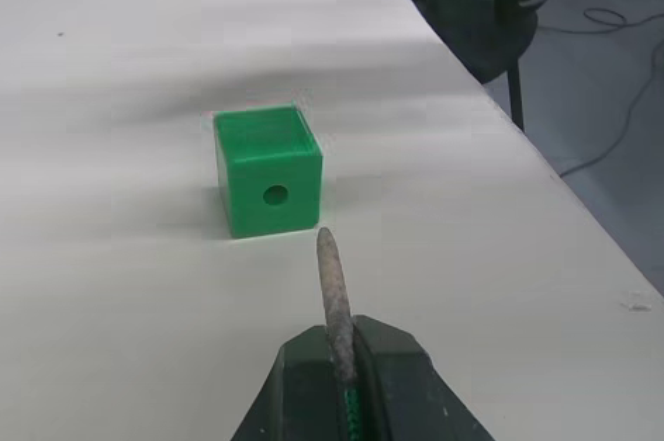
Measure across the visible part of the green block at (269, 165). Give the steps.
Physical size ~ 3.9 cm
Opposite edges: (263, 108), (277, 232)
Apparent size = sqrt((277 - 263)**2 + (232 - 108)**2) = 125 px
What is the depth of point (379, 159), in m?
0.210
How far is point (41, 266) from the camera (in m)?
0.163
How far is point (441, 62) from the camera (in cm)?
27.7
